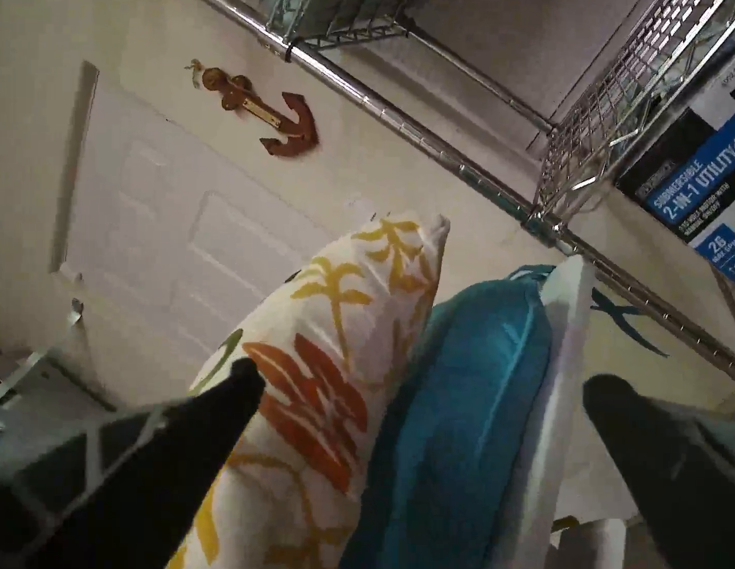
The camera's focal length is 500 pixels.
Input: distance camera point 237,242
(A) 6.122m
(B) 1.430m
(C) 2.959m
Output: B
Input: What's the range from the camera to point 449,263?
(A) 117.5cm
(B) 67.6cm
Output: A
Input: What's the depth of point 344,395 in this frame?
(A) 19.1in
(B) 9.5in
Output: B
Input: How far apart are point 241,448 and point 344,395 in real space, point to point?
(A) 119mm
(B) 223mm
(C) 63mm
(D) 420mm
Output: C
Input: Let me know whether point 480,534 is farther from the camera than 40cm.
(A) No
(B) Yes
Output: A
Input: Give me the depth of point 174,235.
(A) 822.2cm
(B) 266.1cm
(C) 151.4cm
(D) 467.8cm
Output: C
